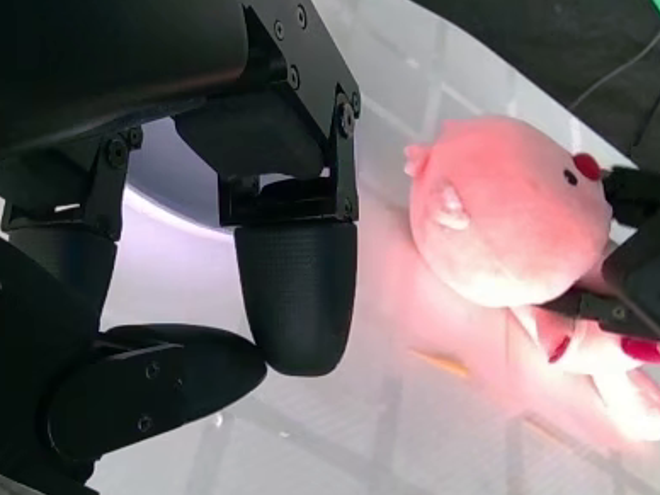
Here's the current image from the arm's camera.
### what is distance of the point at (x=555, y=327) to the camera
I'd estimate 41.3cm.

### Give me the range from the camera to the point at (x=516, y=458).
It's about 39.8cm away.

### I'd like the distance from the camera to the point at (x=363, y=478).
It's roughly 32.1cm from the lens.

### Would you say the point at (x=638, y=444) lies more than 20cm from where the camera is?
yes

